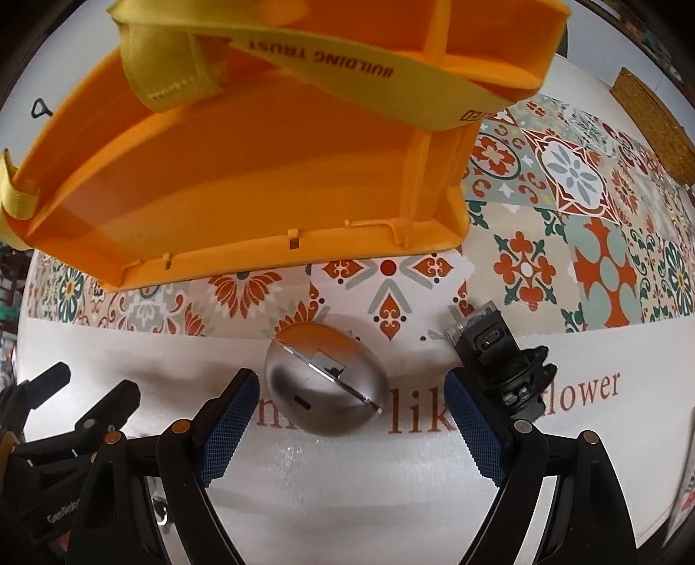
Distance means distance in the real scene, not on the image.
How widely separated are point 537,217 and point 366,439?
187mm

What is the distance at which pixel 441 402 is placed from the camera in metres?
0.13

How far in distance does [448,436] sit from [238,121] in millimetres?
170

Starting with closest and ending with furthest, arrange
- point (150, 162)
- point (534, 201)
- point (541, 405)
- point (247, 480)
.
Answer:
point (150, 162)
point (541, 405)
point (247, 480)
point (534, 201)

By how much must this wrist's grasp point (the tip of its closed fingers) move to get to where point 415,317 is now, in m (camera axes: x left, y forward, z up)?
(-0.034, 0.017, 0.027)

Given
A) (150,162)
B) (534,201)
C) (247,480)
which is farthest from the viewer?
(534,201)

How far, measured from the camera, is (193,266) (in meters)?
0.15

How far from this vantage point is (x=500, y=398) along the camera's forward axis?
10.0 cm

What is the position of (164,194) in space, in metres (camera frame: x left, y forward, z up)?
(0.086, 0.094, 0.048)

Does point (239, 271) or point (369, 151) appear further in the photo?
point (239, 271)

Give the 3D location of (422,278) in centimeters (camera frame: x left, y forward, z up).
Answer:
(-4.1, 15.1, 1.2)

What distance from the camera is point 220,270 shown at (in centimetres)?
14.9

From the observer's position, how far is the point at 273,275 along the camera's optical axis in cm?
16.0

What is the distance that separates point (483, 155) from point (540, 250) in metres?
0.09

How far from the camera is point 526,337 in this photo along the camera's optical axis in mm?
136

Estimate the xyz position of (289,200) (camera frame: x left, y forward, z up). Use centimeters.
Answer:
(2.9, 11.7, 4.6)

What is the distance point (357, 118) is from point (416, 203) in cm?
4.1

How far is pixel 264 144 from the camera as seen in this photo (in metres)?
0.08

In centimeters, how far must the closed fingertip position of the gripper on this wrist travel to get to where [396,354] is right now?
2.7

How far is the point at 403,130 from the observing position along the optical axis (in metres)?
0.08

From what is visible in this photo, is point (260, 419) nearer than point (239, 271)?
Yes

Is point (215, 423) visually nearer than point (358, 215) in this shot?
Yes

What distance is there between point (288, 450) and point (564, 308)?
19.5 centimetres

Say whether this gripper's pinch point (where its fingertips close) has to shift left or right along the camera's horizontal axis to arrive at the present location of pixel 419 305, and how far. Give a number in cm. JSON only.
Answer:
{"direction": "right", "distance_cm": 3.7}

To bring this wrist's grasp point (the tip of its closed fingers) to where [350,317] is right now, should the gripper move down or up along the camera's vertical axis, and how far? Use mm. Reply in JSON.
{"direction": "up", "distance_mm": 26}

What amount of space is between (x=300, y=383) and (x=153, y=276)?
13.5 centimetres

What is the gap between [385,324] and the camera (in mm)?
147
